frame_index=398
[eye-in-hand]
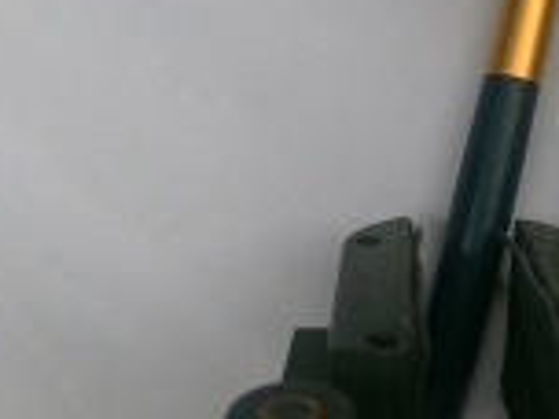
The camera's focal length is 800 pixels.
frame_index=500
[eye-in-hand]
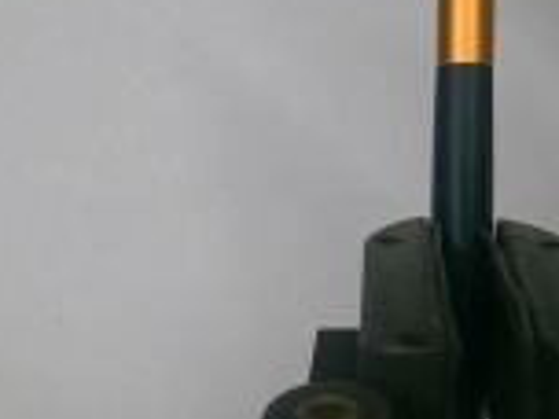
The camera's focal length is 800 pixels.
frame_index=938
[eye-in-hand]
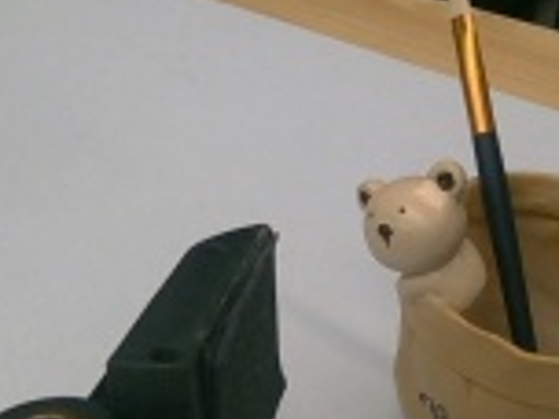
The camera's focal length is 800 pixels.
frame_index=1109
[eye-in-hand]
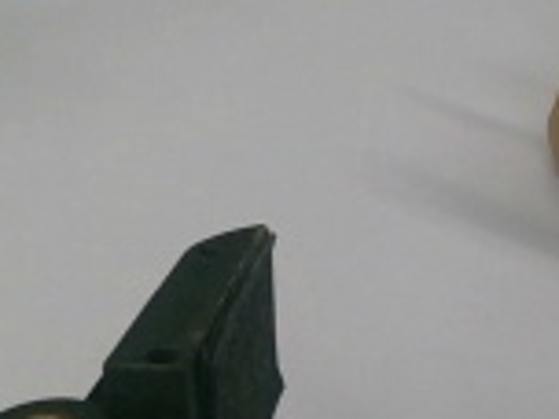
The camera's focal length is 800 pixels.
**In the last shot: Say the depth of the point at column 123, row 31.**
The camera is 0.443 metres from the point at column 123, row 31.

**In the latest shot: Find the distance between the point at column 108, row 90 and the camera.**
Approximately 0.395 metres.

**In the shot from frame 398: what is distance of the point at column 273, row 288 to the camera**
The point at column 273, row 288 sits about 0.110 metres away.

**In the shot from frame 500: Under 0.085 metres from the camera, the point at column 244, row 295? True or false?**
false

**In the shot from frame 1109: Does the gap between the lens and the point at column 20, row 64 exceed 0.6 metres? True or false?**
false

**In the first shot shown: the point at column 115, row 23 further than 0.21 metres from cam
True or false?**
false

